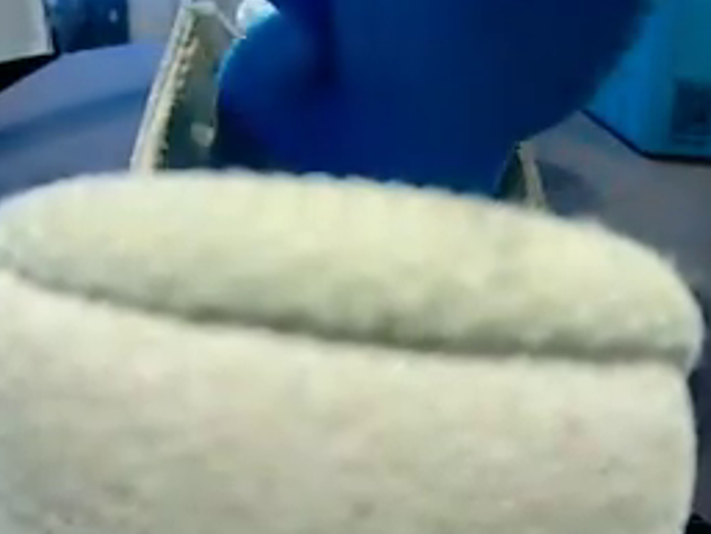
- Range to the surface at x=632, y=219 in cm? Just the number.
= 29.8
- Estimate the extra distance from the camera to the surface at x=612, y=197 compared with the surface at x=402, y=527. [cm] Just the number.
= 28.3
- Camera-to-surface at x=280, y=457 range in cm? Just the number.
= 4.0
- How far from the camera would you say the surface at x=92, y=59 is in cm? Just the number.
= 75.8
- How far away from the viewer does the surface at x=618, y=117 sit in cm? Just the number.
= 41.9
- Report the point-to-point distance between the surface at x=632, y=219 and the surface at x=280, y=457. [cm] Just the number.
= 30.6
